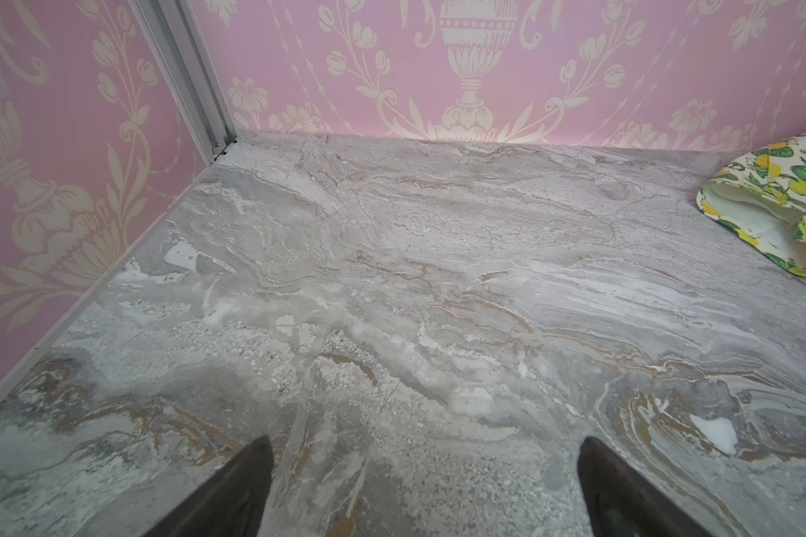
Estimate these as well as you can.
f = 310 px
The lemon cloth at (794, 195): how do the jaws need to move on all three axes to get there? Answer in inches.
13.8 in to the right, 0.7 in up and 9.0 in forward.
